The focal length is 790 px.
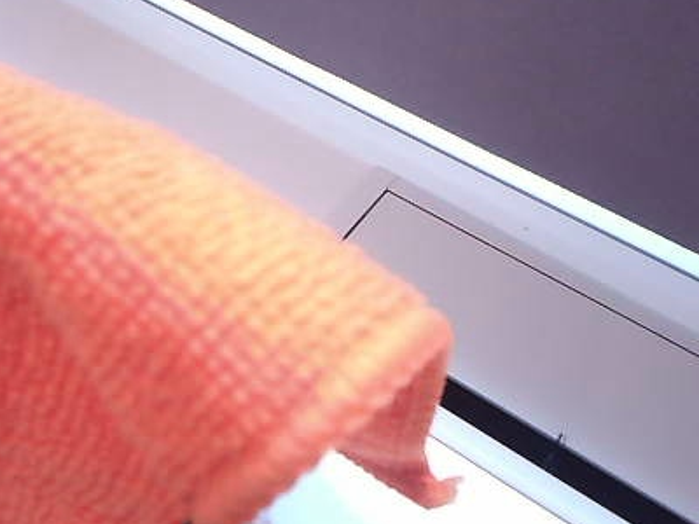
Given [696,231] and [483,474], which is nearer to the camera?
[483,474]

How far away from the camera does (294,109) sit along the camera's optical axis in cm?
42.2

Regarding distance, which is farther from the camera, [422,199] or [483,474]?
[422,199]

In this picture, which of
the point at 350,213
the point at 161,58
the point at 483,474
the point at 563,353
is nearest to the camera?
the point at 483,474

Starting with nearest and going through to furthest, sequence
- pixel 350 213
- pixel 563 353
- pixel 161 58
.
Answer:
pixel 563 353 < pixel 350 213 < pixel 161 58

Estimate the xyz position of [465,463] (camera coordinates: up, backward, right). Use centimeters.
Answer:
(-7.6, -30.8, 4.3)

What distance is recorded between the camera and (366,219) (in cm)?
37.9

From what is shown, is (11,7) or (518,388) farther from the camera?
(11,7)

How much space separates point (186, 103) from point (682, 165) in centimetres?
23.8

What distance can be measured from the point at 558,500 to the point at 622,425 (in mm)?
47

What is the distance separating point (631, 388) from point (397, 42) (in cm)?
18.6

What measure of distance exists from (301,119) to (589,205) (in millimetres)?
150

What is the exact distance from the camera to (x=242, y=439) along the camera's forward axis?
0.268 ft

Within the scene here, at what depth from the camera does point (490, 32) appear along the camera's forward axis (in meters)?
0.350

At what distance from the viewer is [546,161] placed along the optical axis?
379 millimetres

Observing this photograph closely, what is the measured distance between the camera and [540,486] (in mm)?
308

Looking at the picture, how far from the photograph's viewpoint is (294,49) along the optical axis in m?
0.415

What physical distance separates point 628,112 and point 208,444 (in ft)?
0.989

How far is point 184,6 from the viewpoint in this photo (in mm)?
463

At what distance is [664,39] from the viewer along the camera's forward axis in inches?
12.36

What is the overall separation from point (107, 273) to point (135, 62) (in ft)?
1.216

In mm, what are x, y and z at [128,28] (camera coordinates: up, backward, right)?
(134, -443, -127)

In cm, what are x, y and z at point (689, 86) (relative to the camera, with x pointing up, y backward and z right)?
(6.9, -32.2, 13.3)
